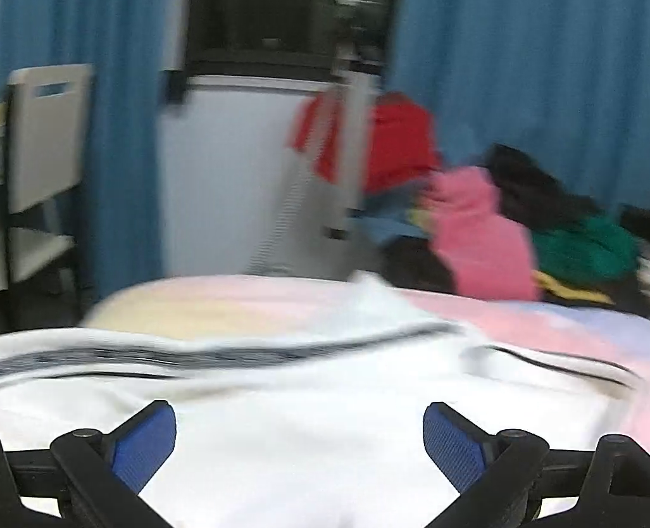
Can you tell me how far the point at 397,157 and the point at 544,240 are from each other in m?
0.497

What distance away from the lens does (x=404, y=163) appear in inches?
51.94

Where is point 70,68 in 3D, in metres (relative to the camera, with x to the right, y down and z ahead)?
(-0.651, -0.524, 1.028)

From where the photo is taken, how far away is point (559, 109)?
155.5cm

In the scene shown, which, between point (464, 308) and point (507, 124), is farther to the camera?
point (507, 124)

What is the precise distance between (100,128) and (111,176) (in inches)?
7.29

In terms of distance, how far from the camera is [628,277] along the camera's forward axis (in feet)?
3.871

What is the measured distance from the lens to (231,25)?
1619 millimetres

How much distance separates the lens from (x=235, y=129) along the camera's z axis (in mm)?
1651

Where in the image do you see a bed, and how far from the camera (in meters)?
(581,323), 0.628 meters

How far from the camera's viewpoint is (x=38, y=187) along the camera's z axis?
104.4 centimetres

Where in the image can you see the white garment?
[271, 425]

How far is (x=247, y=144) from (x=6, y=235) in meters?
0.929

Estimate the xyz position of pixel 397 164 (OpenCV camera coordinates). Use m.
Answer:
(0.208, -0.285, 1.320)

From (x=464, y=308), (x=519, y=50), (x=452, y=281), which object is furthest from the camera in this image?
(x=519, y=50)

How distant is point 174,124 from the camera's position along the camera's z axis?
164.9 cm

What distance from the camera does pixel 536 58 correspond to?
58.57 inches

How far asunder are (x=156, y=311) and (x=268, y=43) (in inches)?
55.59

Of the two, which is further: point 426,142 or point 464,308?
point 426,142
